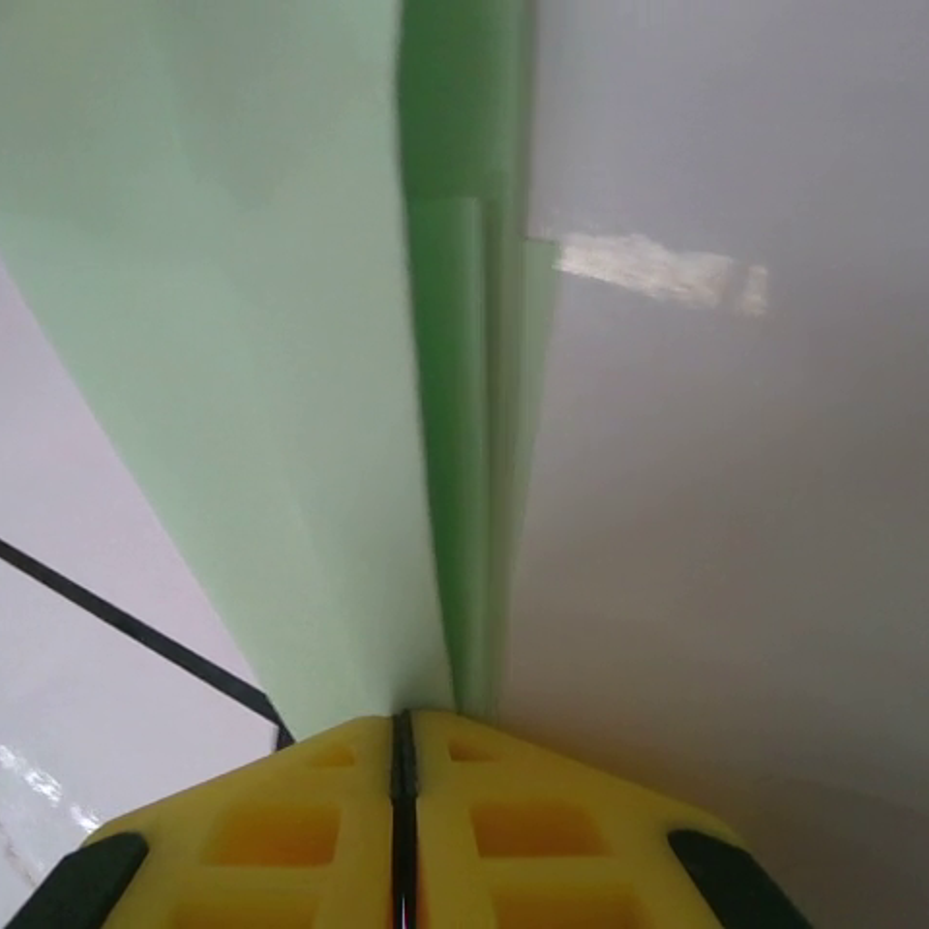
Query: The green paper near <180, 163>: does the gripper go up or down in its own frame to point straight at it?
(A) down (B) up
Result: B
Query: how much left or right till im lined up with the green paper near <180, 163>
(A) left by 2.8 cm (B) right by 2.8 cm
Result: A
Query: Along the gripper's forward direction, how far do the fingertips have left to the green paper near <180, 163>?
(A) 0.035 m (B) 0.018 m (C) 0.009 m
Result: A
